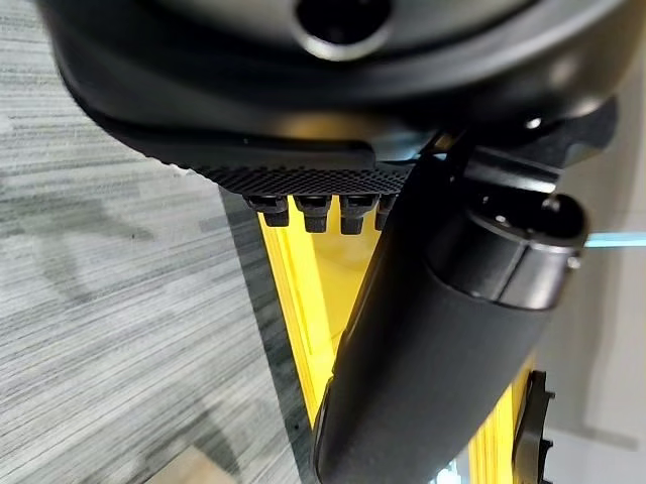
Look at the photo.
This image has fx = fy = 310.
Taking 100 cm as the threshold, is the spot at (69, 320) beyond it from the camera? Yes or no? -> No
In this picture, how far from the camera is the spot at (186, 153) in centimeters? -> ~6.5 cm
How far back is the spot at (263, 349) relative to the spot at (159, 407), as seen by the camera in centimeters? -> ~19.2 cm
